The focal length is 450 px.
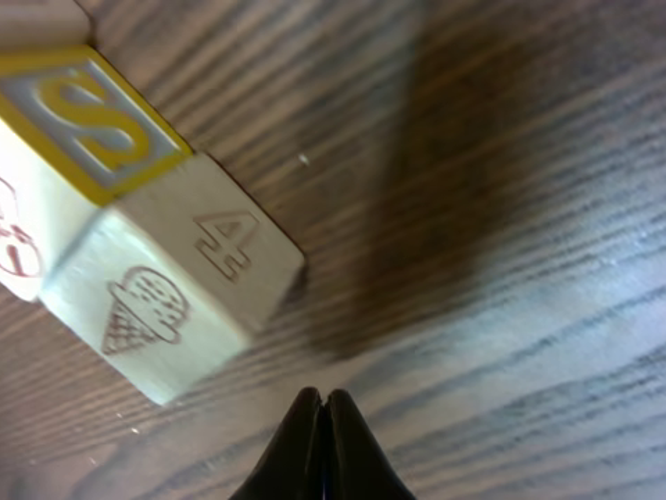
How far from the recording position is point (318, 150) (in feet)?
0.281

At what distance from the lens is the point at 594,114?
7.2 cm

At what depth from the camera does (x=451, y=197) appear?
0.274 ft

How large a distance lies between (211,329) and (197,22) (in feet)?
0.179

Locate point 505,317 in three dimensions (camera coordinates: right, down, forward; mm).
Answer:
(35, 14, 92)

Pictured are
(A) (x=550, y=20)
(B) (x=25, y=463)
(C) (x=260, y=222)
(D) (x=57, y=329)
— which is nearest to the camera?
(A) (x=550, y=20)

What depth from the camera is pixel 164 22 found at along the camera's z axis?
0.082 m

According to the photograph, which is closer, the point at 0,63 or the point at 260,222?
the point at 0,63

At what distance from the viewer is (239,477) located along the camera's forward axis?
14.0 centimetres

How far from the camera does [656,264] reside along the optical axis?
0.262 ft

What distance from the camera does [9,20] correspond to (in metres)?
0.072

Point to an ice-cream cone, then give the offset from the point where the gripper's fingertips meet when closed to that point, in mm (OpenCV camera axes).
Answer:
(181, 297), offset (-22, -27, -23)

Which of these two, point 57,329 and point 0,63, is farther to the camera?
point 57,329

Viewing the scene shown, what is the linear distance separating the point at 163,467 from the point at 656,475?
14.0 centimetres

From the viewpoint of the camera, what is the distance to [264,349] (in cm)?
11.2

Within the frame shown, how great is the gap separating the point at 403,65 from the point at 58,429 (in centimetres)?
16.4

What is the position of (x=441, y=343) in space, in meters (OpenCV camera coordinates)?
(0.024, 0.020, 0.099)

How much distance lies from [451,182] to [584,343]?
0.140 feet
